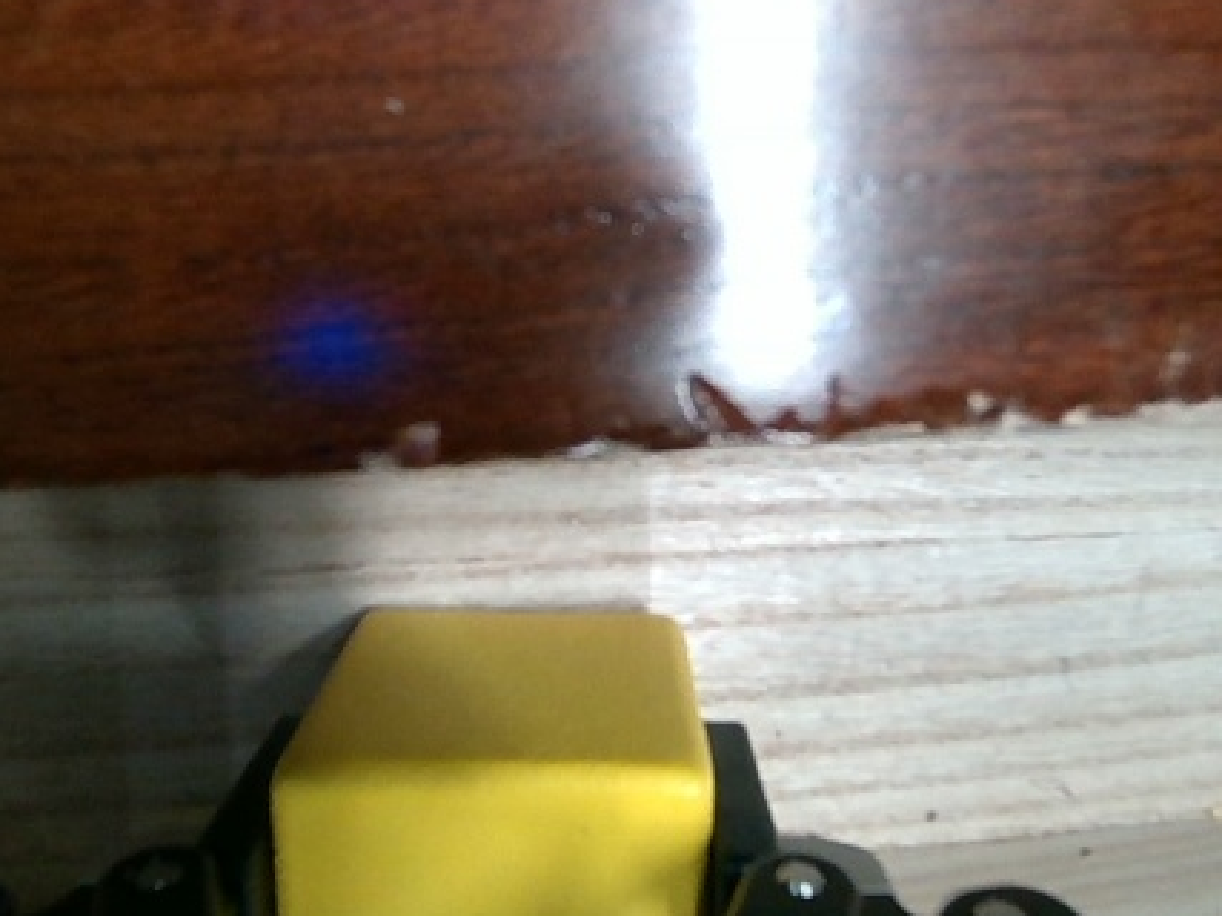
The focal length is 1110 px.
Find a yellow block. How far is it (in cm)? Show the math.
Position in the image: (490, 788)
Endpoints: (276, 835), (708, 835)
Size in pixels = 708 - 276 = 432 px
Real size ≈ 4.7 cm
Distance from the camera = focal length · real size / size in pixels = 1110 · 4.7 / 432 = 12.1 cm
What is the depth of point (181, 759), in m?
0.166
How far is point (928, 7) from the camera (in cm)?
8.2
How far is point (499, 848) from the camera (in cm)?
12.1
